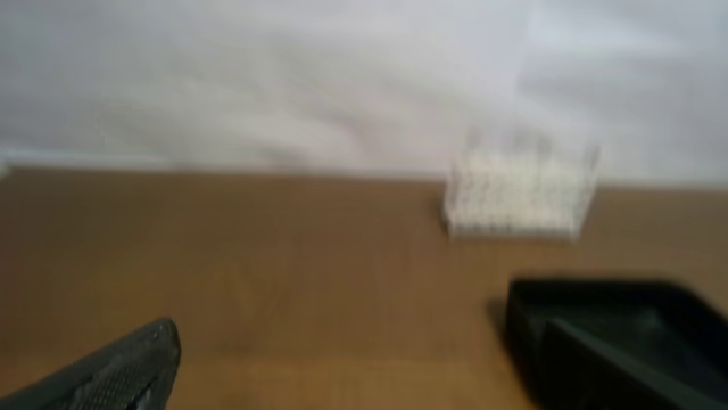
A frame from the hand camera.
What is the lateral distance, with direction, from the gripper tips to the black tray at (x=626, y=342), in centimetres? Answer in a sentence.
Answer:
I need to move sideways to line up with the black tray at (x=626, y=342), and the move is 23.9 cm right.
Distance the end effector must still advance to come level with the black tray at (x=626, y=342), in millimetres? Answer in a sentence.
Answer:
The forward offset of the black tray at (x=626, y=342) from the gripper's fingertips along the approach axis is 192 mm.
